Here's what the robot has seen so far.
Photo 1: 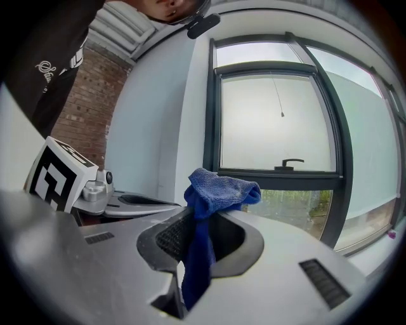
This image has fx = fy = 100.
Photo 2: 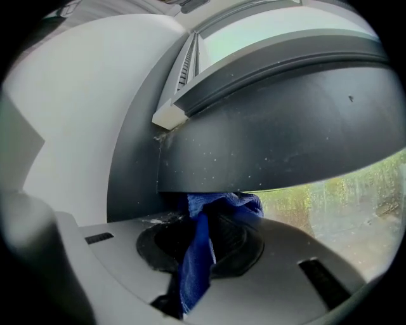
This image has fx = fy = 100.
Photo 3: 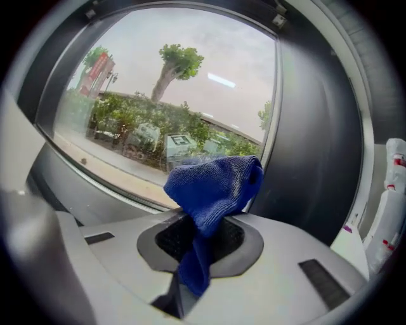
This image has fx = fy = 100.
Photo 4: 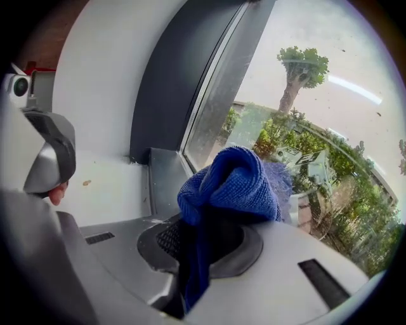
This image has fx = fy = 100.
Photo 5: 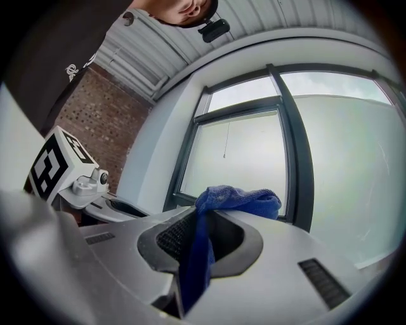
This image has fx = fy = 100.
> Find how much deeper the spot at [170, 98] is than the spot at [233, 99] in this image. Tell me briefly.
Close to 16.1 cm.
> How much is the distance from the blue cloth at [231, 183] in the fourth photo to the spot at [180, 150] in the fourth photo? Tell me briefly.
roughly 20.6 cm
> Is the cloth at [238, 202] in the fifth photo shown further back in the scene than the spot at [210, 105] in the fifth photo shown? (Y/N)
N
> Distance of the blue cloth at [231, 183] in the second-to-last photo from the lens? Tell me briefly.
Maybe 6.0 cm.
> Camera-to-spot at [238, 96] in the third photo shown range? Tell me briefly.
It's 15.5 cm away.
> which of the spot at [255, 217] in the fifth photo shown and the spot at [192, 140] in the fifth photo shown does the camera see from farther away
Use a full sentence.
I think the spot at [192, 140] in the fifth photo shown.
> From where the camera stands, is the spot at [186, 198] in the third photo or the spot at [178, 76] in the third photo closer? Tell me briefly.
The spot at [186, 198] in the third photo, I think.
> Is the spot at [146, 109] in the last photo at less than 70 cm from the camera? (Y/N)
N
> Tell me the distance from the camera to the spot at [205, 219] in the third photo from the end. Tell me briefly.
7.7 cm.
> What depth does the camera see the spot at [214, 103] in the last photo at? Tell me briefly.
Roughly 102.1 cm.
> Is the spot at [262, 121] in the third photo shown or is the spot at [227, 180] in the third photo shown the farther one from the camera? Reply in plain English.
The spot at [262, 121] in the third photo shown, I'd say.
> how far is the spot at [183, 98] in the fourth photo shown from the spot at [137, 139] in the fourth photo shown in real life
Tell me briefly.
Straight line: 13.4 cm.
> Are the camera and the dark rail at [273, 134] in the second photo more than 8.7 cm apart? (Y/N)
N
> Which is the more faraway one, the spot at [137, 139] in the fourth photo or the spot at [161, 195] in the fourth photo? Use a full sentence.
The farther one is the spot at [137, 139] in the fourth photo.
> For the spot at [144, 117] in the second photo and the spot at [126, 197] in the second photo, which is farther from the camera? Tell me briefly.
Farther: the spot at [144, 117] in the second photo
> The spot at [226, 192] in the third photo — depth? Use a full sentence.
The spot at [226, 192] in the third photo sits about 7.9 cm away.
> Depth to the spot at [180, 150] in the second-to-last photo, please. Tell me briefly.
The depth is 24.5 cm.
